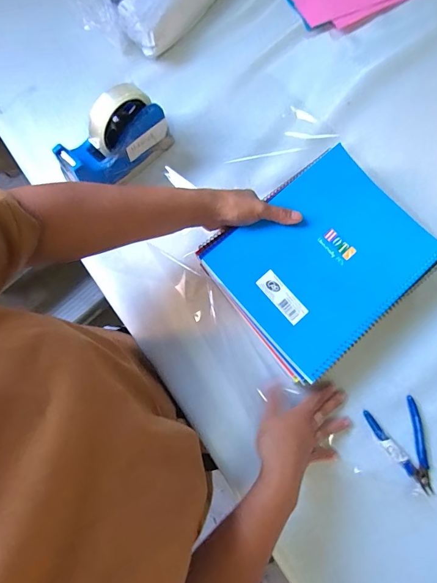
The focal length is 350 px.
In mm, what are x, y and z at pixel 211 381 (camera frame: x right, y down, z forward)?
(-10, 123, 478)

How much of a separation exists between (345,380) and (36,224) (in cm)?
41.3

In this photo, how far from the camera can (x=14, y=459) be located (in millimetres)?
180

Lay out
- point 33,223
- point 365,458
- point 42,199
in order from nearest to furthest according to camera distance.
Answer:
1. point 33,223
2. point 42,199
3. point 365,458

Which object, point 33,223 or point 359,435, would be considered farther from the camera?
point 359,435

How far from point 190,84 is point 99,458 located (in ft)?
1.81

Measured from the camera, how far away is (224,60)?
22.35 inches

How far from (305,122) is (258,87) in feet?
0.31

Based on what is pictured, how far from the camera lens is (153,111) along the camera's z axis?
472 mm

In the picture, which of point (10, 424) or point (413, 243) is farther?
point (413, 243)

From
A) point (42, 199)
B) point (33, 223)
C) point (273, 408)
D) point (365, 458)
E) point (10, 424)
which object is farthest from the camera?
point (365, 458)

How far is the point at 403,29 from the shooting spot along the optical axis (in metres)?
0.59

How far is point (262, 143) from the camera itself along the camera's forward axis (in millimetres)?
548

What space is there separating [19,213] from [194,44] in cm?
46.1

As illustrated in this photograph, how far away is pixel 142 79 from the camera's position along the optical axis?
56.4 centimetres

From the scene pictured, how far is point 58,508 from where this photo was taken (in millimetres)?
181

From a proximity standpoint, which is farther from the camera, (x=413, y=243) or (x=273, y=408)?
(x=413, y=243)

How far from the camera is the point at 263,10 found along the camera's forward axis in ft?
1.92

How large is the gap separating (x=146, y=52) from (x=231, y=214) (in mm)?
328

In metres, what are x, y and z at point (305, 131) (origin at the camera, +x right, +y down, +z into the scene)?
(0.134, -0.248, 0.548)

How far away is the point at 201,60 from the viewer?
56.9cm

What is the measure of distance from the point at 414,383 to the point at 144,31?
2.106ft

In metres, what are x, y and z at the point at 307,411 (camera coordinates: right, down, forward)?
(0.109, 0.146, 0.427)
